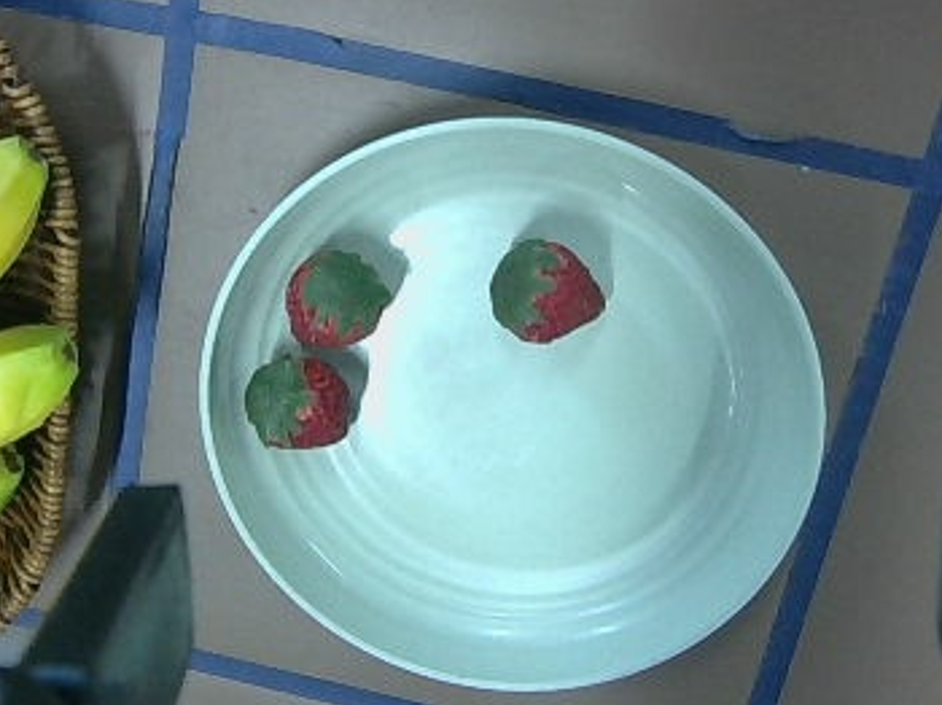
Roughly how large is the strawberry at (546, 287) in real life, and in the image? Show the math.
Actual span ≈ 3.0 cm
Opposite edges: (501, 325), (578, 261)
Span in the image = √((578 − 501)² + (325 − 261)²) = 100 px
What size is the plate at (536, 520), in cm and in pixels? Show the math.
Actual span ≈ 19.5 cm
Opposite edges: (203, 404), (822, 404)
Span in the image = 822 − 203 = 619 px
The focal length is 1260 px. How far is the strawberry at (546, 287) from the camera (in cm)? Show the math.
Depth = focal length × actual span ÷ span in the image = 1260 × 3.0 ÷ 100 = 37.8 cm
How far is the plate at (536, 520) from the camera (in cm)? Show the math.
Depth = focal length × actual span ÷ span in the image = 1260 × 19.5 ÷ 619 = 39.7 cm
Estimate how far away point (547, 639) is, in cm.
42.7
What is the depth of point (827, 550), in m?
0.425
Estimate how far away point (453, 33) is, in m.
0.388
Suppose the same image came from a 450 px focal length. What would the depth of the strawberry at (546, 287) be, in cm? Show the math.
Depth = focal length × actual span ÷ span in the image = 450 × 3.0 ÷ 100 = 13.5 cm
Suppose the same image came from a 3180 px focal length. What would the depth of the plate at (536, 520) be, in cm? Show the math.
Depth = focal length × actual span ÷ span in the image = 3180 × 19.5 ÷ 619 = 100.2 cm
